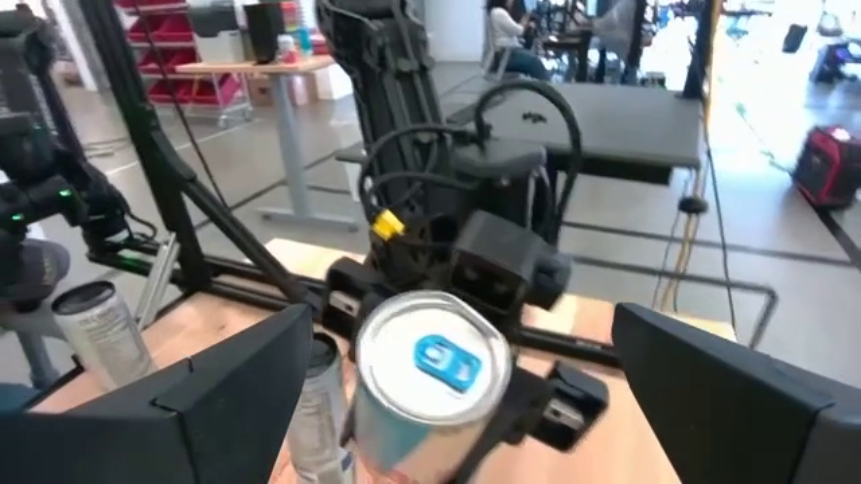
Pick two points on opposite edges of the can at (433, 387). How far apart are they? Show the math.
Actual size ~ 4.9 cm
Opposite edges: (357, 383), (503, 391)
Size in pixels = sqrt((503 - 357)**2 + (391 - 383)**2) = 146 px
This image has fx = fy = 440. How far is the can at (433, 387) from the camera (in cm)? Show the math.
Distance = focal length * actual size / size in pixels = 440 * 4.9 / 146 = 14.8 cm
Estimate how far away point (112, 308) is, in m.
0.43
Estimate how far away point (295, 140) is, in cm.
248.6
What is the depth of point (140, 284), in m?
0.73
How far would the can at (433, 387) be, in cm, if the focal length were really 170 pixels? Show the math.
Distance = focal length * actual size / size in pixels = 170 * 4.9 / 146 = 5.7 cm
